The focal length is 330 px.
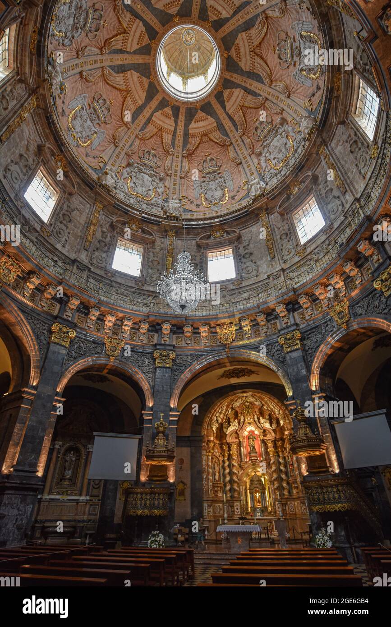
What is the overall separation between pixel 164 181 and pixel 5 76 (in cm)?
1124

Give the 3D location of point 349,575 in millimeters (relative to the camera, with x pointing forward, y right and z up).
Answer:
(4328, 2025, -3443)

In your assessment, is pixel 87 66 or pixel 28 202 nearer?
pixel 28 202

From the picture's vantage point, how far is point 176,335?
17.3 m

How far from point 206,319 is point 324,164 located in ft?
31.5

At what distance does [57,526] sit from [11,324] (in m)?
8.81

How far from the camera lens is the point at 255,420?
64.4 ft

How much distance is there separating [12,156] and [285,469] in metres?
19.9

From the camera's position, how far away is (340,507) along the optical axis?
10.9 meters

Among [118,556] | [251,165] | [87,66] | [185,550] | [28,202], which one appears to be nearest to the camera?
[118,556]

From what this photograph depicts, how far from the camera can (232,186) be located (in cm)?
2170

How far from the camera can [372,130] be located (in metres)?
12.8

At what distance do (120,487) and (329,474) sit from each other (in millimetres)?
10561

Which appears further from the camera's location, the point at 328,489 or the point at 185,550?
the point at 328,489

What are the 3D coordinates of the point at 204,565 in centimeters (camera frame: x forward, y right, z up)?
(1082, 30, -828)

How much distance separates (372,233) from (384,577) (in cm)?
1019

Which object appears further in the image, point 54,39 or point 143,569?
point 54,39

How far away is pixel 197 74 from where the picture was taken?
76.9 ft

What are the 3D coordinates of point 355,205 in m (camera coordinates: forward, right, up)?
(13.48, 6.55, 4.42)

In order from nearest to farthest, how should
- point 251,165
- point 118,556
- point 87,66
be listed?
1. point 118,556
2. point 87,66
3. point 251,165

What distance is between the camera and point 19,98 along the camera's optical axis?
43.7 feet

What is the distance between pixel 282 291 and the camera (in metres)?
16.1

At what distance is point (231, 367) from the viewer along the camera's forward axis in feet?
57.0
